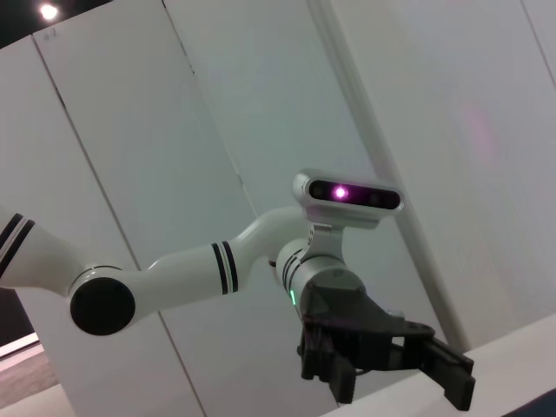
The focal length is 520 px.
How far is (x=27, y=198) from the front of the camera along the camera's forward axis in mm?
1641

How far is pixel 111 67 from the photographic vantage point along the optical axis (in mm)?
1621

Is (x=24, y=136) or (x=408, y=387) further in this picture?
(x=24, y=136)

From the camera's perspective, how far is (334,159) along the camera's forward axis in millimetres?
1449

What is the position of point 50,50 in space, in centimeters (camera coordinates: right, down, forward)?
(-71.7, -49.1, 163.6)

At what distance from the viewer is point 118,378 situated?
168.8cm

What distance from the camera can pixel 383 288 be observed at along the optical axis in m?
1.474

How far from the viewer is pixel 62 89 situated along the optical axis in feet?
5.371

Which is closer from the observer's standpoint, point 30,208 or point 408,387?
point 408,387

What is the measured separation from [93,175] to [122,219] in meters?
0.163

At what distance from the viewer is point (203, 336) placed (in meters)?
1.691

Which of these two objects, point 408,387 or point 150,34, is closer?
point 408,387

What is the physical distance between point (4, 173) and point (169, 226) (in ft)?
1.786

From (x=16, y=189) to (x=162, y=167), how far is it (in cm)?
46.7

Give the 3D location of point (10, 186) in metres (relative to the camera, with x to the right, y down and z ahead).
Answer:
(-0.842, -0.073, 1.640)

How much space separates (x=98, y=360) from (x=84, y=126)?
737mm

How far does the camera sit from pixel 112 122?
1.610 meters

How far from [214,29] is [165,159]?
15.86 inches

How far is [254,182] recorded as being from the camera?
1516 millimetres

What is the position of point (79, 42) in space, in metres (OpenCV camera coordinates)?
(-0.628, -0.517, 1.632)

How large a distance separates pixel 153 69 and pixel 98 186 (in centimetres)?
39.7
